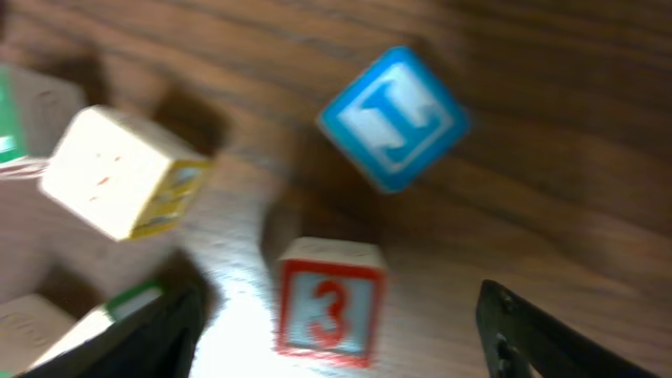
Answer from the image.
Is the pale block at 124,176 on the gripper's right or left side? It's left for the pale block at 124,176.
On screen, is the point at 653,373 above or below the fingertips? In the image, the point at 653,373 is below the fingertips.
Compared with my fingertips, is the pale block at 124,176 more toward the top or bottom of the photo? The pale block at 124,176 is nearer the top of the photo than the fingertips.
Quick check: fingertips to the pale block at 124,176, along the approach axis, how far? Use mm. 17mm from the fingertips.
